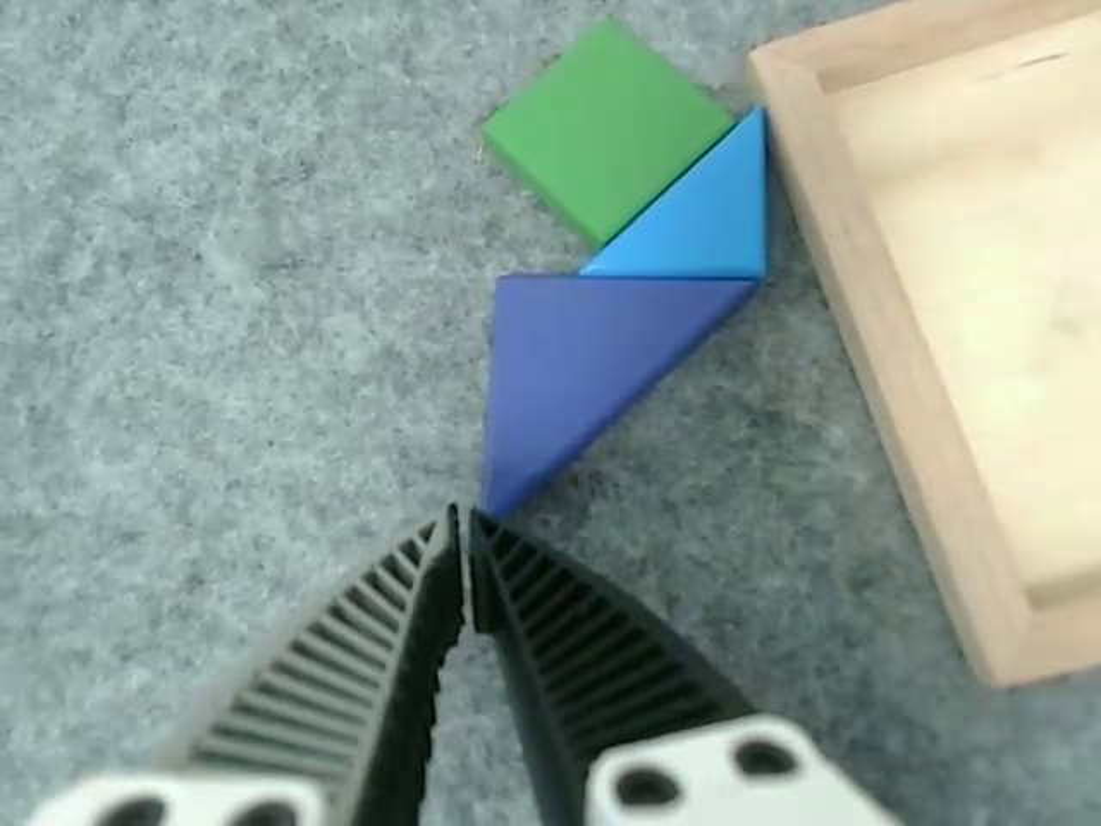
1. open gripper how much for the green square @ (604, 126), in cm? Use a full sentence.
Edge to edge, the green square @ (604, 126) spans 3.6 cm.
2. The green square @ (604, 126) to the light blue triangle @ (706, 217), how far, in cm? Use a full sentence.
Taking depth into account, the green square @ (604, 126) and the light blue triangle @ (706, 217) are 2.7 cm apart.
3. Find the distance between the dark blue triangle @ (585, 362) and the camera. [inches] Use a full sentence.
The dark blue triangle @ (585, 362) lies at roughly 5.5 in from the camera.
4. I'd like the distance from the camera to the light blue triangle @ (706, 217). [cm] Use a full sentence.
The estimated depth of the light blue triangle @ (706, 217) from the camera is 14.2 cm.
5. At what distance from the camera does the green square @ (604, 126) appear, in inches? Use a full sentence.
From the lens, the green square @ (604, 126) is about 5.9 in away.
